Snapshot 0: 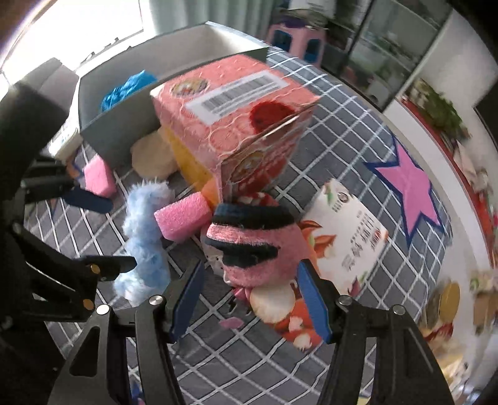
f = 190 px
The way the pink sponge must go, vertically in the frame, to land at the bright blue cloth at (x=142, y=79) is up.
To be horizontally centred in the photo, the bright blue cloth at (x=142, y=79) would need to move right.
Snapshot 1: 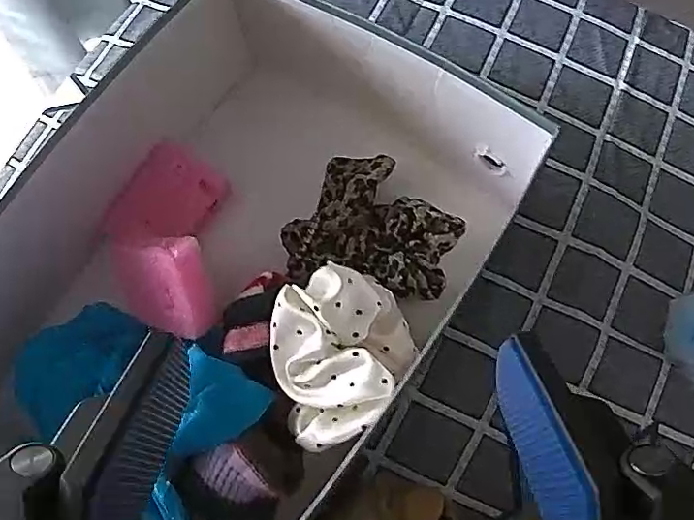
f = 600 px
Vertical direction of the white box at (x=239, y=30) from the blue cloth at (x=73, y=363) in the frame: up
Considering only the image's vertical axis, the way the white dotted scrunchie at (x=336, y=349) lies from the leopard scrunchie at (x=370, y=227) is down.
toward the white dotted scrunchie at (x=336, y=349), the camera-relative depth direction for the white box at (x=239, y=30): closer
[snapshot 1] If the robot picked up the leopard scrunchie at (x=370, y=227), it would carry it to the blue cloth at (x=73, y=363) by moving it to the left in the frame.
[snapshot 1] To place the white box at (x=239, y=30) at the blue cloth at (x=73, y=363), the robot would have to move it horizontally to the left in the image.
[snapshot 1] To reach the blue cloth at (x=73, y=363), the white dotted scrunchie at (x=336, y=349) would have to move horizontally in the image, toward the left.
